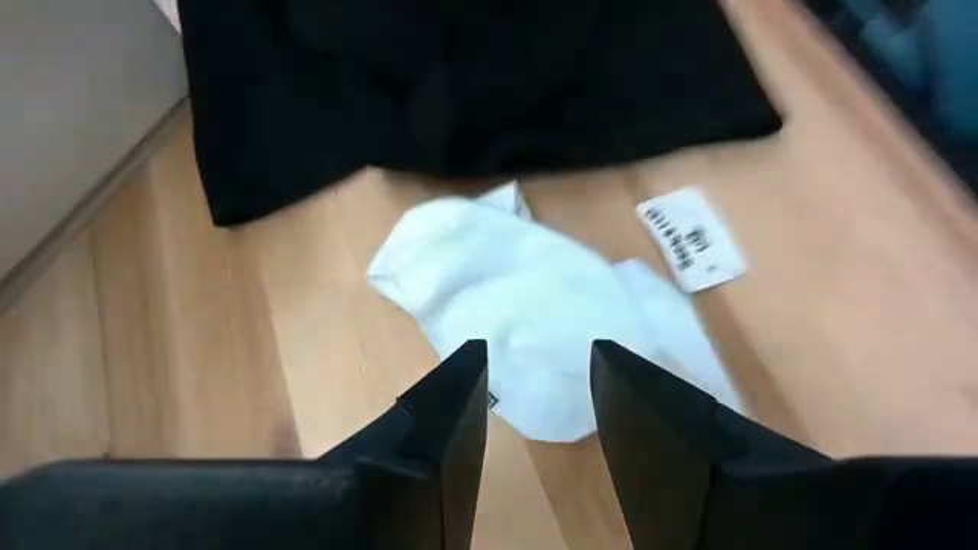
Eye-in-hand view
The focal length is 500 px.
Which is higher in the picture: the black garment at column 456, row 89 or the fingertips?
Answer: the black garment at column 456, row 89
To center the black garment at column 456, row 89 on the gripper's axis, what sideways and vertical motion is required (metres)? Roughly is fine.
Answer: left by 0.03 metres; up by 0.06 metres
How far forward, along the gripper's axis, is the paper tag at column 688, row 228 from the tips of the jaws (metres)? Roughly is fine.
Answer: roughly 0.13 metres
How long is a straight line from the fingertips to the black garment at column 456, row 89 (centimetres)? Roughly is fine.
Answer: roughly 15 centimetres
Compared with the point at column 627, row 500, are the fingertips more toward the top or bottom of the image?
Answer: top
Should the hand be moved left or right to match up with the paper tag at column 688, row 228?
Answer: right
